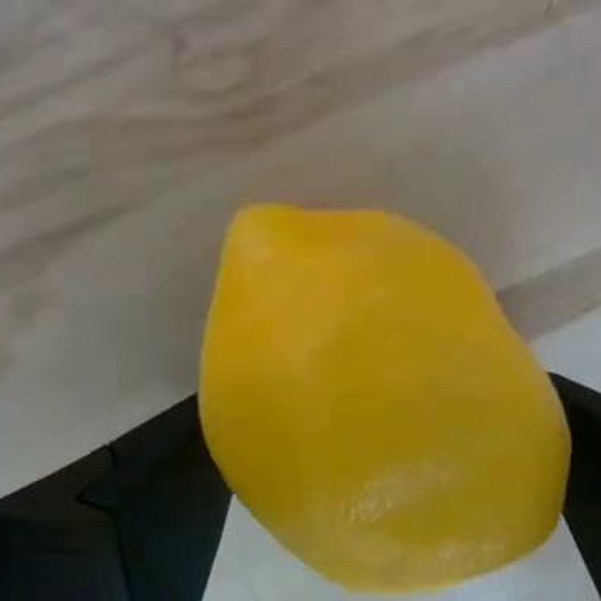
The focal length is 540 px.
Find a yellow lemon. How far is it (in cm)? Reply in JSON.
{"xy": [384, 414], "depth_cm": 7.3}
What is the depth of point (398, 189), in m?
0.098
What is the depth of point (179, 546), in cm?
7.5
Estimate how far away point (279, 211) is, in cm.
8.9
